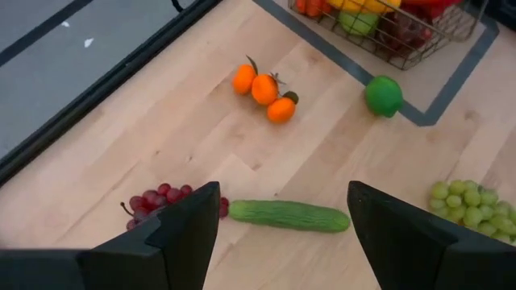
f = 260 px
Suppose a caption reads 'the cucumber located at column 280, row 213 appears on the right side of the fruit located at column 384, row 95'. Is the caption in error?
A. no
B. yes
B.
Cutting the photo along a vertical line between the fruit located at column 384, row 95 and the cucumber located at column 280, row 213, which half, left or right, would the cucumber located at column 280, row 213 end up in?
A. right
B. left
B.
